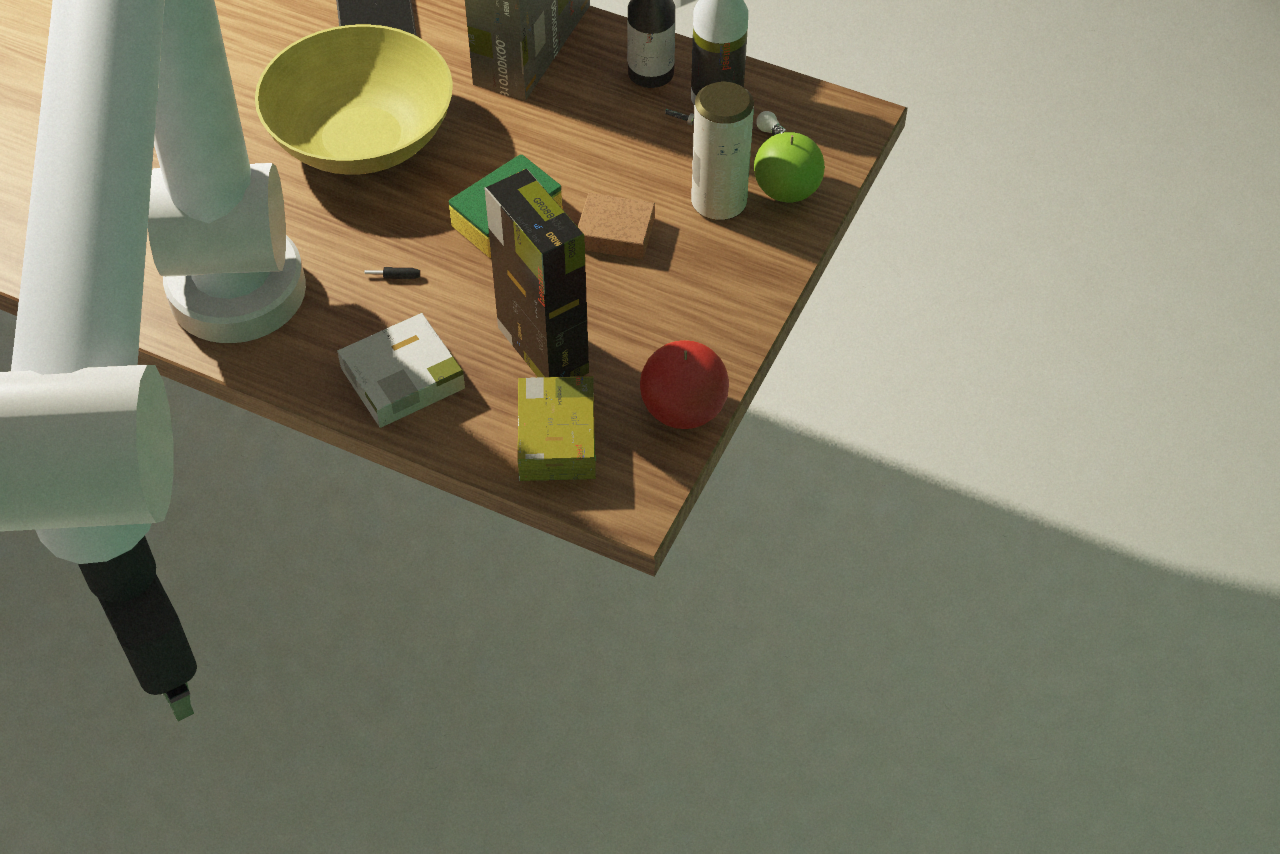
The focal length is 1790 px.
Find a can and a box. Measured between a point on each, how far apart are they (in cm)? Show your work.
Can: pixel (721, 150), depth ~ 161.7 cm
Box: pixel (538, 276), depth ~ 145.7 cm
Difference across the image ~ 20.2 cm
Depth difference = 161.7 - 145.7 = 16.0 cm
Straight-line distance = sqrt(difference across the image**2 + depth difference**2) = sqrt(20.2**2 + 16.0**2) = 25.8 cm
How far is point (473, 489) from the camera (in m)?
1.519
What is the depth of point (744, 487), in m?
2.458
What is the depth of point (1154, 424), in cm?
252.4
